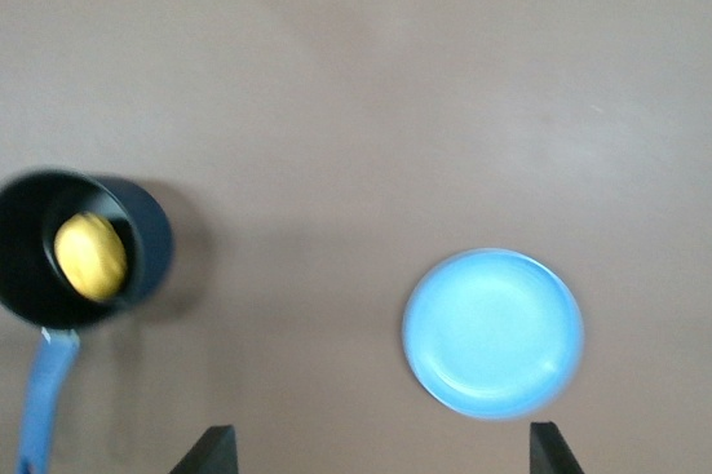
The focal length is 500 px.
Does the end effector have to travel left to line up with the blue plate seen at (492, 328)?
no
If we only count the gripper's forward direction, how far is the blue plate from the fingertips? In meters, please.
0.416 m
